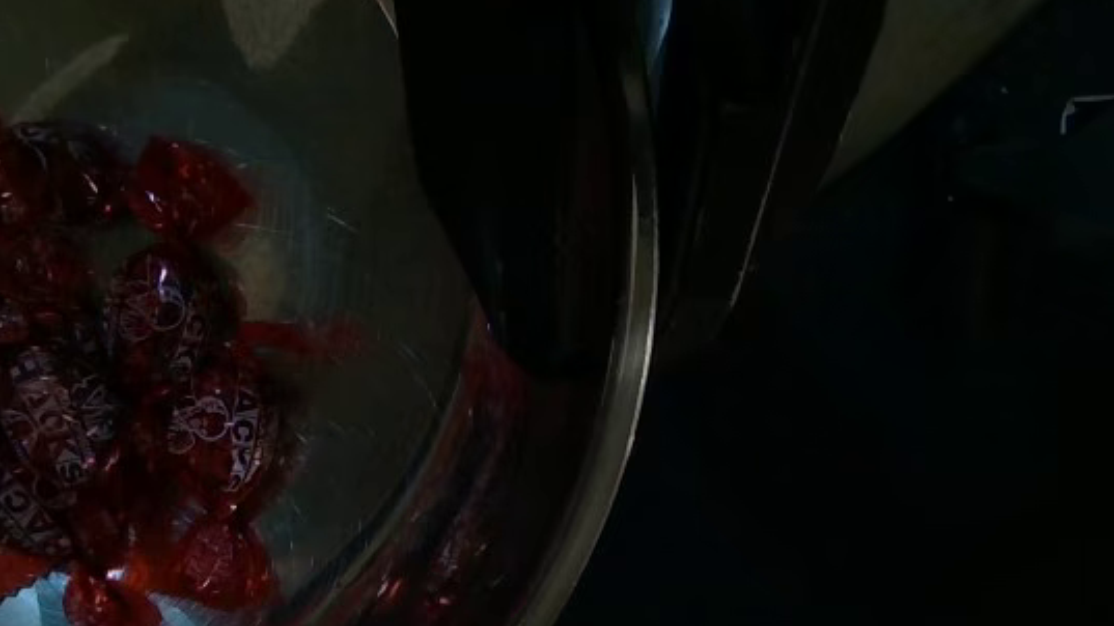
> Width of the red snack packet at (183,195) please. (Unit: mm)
17
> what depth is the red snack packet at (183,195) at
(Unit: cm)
13.6
